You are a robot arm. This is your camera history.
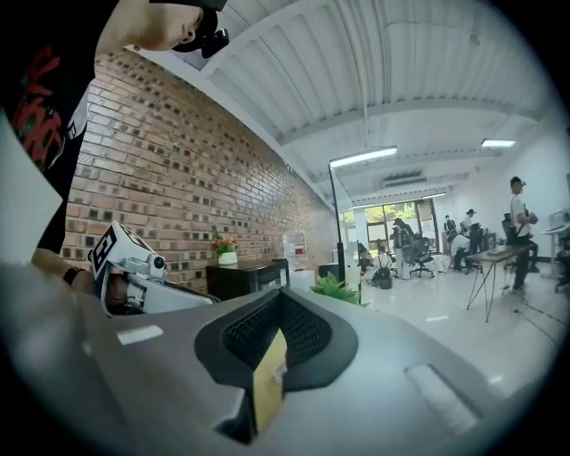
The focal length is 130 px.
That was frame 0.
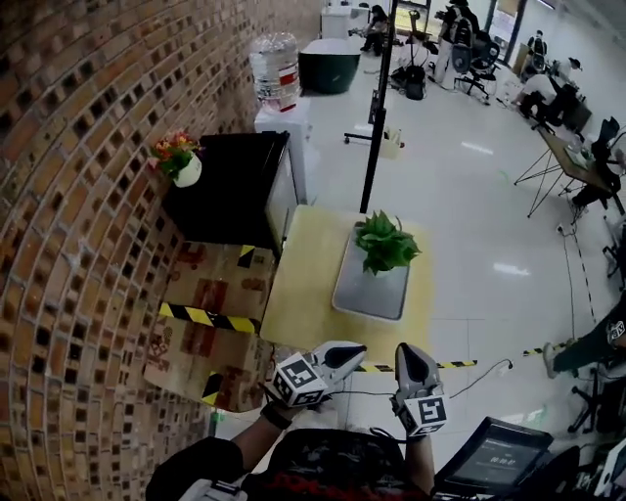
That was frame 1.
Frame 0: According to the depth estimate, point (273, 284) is 808 mm from the camera.
